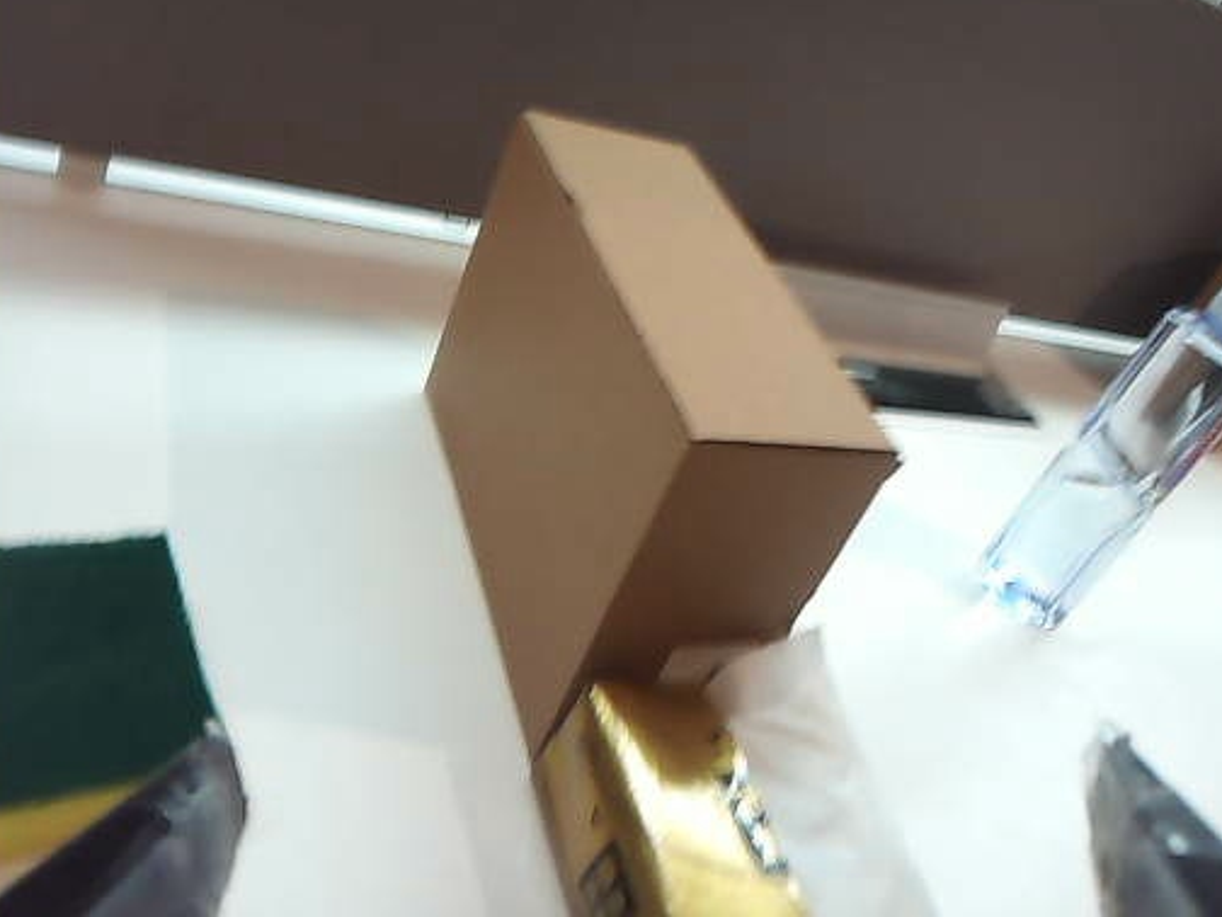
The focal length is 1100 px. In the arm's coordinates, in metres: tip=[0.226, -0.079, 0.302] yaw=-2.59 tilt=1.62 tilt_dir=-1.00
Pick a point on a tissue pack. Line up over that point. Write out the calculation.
Tissue pack: pixel (655, 818)
Going straight down, the gripper lands: below the picture
Error right in the picture: about 0.059 m
Error up in the picture: about 0.194 m
Picture right, in the arm's axes = (cos(yaw), sin(yaw)) = (cos(-2.59), sin(-2.59)) = (-0.852, -0.524)
Picture up, in the arm's axes = (-sin(yaw), cos(yaw)) = (0.524, -0.852)
Move = error right * picture right + error up * picture up = 0.059 * (-0.852, -0.524) + 0.194 * (0.524, -0.852) = (0.051, -0.196) m
New position = tip + move = (0.226, -0.079) + (0.051, -0.196) = (0.277, -0.275) m
Distance to move = sqrt(0.051^2 + (-0.196)^2) = 0.203 m
Already lined up (within 0.02 m)? 0.203 >= 0.02, so no
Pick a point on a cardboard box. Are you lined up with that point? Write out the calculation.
Cardboard box: pixel (665, 450)
Going straight down, the gripper lands: below the picture
Error right in the picture: about 0.020 m
Error up in the picture: about 0.247 m
Picture right, in the arm's axes = (cos(yaw), sin(yaw)) = (cos(-2.59), sin(-2.59)) = (-0.852, -0.524)
Picture up, in the arm's axes = (-sin(yaw), cos(yaw)) = (0.524, -0.852)
Move = error right * picture right + error up * picture up = 0.020 * (-0.852, -0.524) + 0.247 * (0.524, -0.852) = (0.112, -0.221) m
New position = tip + move = (0.226, -0.079) + (0.112, -0.221) = (0.338, -0.300) m
Distance to move = sqrt(0.112^2 + (-0.221)^2) = 0.248 m
Lined up (within 0.02 m)? 0.248 >= 0.02, so no
